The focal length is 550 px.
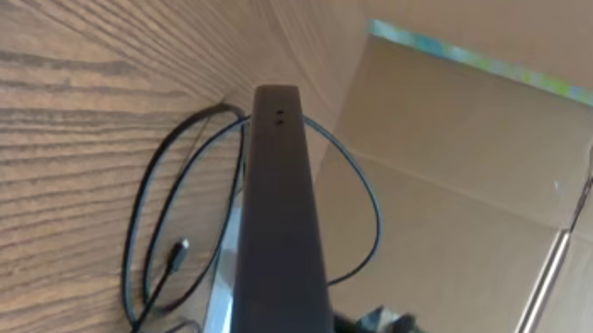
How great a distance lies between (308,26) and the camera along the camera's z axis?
0.57m

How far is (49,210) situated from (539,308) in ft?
2.91

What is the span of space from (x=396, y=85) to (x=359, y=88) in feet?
0.22

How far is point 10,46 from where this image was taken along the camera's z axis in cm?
19.5

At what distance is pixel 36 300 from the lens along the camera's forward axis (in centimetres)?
26.2

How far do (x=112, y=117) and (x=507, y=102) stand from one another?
824 mm

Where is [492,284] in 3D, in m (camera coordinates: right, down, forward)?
(0.337, 0.204, 0.943)

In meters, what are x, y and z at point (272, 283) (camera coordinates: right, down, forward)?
(-0.003, 0.016, 0.074)

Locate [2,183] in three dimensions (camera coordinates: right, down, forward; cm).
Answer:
(-11.6, 0.7, 21.3)

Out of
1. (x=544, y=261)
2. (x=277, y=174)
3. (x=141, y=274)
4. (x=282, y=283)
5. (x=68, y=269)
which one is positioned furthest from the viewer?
(x=544, y=261)

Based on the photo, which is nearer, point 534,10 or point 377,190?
point 534,10

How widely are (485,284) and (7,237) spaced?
2.836 feet

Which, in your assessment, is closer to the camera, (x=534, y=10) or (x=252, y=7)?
(x=252, y=7)

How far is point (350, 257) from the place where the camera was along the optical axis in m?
0.99

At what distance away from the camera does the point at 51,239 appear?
0.845 ft

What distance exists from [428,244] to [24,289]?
31.67 inches

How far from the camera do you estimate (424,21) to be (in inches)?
34.10

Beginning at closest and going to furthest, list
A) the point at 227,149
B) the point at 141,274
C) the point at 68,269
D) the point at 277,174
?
1. the point at 277,174
2. the point at 68,269
3. the point at 141,274
4. the point at 227,149

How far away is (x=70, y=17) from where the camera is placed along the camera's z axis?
22.1 centimetres

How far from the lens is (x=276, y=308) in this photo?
0.230ft

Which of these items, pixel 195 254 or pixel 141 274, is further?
pixel 195 254

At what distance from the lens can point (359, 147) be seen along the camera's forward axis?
1.00 m

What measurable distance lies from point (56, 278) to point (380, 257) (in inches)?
30.03
